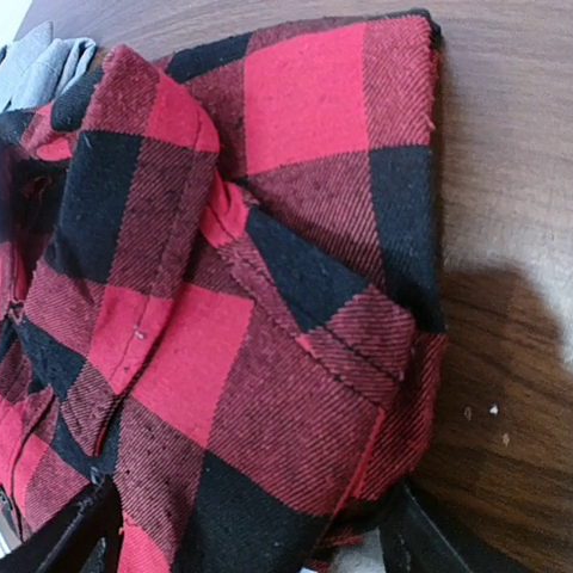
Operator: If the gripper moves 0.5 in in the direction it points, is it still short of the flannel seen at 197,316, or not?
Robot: Yes
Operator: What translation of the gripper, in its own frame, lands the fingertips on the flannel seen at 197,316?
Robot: 14 mm to the left / 37 mm up / 30 mm forward
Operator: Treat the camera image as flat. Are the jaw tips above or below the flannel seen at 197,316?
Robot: Below
